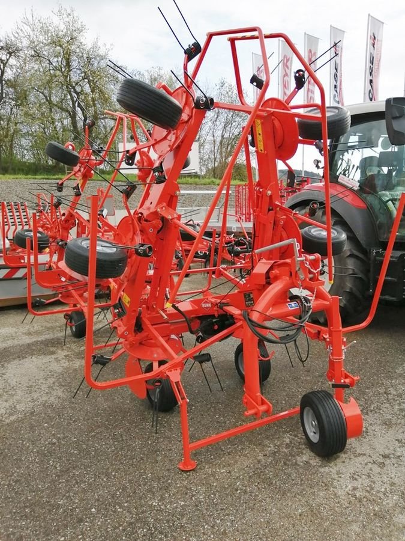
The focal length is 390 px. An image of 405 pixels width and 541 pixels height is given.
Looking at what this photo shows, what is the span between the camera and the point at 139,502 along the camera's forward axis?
1.93m

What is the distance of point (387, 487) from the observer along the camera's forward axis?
201cm

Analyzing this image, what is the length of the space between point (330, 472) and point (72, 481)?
1388 mm

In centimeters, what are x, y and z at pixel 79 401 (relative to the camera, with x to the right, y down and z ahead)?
(-91, 97, 289)

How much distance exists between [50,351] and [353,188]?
3.49 meters

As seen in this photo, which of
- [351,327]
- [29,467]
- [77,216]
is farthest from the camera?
[77,216]

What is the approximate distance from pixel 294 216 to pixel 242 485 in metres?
1.72

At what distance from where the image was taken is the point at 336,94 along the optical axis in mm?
11727

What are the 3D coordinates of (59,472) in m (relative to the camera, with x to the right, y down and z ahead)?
(-0.79, 1.11, 2.15)

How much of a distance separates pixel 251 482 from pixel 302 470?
300mm

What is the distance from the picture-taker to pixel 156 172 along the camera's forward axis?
241 cm

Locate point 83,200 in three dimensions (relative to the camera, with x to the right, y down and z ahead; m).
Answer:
(-4.03, -2.36, 13.13)

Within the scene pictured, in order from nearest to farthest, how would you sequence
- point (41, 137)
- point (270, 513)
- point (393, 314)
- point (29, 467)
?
point (270, 513), point (29, 467), point (393, 314), point (41, 137)

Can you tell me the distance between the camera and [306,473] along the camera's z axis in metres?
2.11

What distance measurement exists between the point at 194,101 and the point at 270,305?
48.0 inches

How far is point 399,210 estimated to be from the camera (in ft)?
7.55

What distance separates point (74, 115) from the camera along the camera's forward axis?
16.0 m

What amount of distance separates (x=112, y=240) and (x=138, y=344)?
859mm

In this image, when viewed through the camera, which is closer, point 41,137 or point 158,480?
point 158,480

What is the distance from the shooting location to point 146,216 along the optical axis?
243 cm

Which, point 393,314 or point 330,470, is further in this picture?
point 393,314

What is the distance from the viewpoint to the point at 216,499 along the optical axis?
1.94 m

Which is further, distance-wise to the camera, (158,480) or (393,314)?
(393,314)
